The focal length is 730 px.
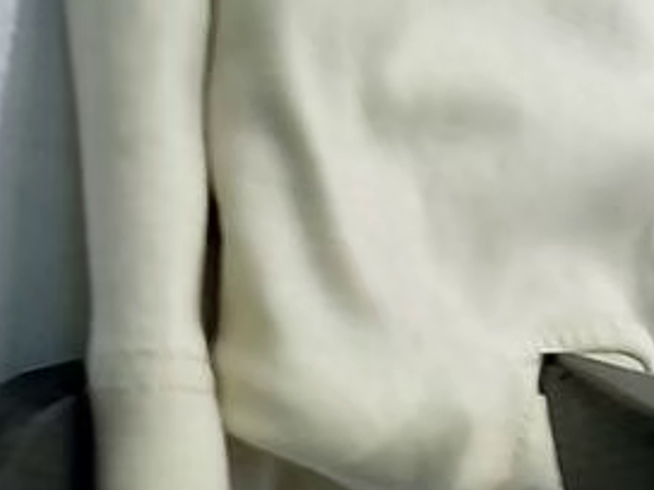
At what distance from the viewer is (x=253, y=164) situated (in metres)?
0.084

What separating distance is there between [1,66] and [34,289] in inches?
1.00

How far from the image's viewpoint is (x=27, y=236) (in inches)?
3.46

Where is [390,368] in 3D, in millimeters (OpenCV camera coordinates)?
(8, 16, 93)

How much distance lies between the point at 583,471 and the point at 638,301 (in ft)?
0.347

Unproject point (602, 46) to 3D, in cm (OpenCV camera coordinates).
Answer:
(5.9, -4.2, 15.8)

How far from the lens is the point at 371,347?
91mm

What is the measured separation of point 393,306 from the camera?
9.6 cm

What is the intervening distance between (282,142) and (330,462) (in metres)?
0.039

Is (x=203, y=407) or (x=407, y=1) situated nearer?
(x=203, y=407)

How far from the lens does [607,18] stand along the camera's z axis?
0.160 m

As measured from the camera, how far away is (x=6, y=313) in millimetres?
86

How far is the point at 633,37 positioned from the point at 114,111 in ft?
0.423

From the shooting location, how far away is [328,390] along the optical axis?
84 mm

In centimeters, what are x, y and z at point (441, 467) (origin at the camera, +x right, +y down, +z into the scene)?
(1.6, 3.2, 10.1)

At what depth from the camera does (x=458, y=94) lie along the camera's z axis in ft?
0.368

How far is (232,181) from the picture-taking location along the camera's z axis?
3.29 inches
